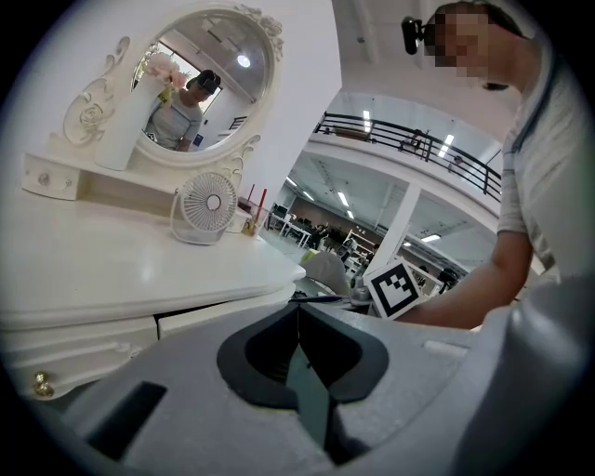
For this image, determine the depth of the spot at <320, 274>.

It's roughly 120.1cm from the lens.

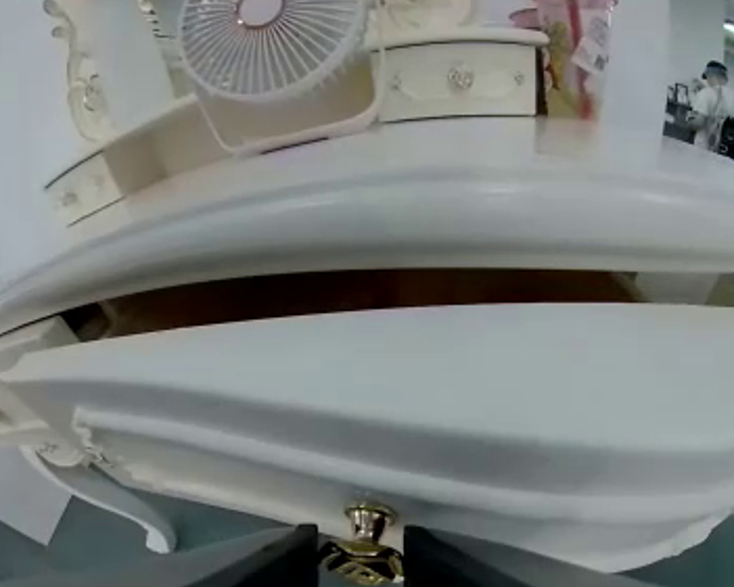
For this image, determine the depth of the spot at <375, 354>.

It's roughly 10.0cm from the lens.

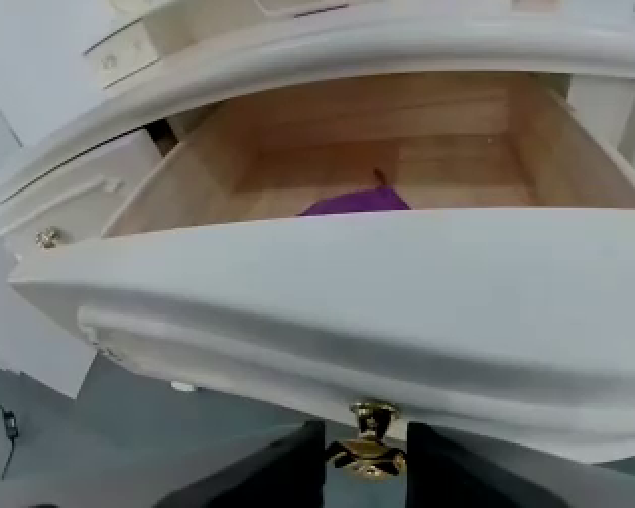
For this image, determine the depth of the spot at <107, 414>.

It's roughly 90.0cm from the lens.

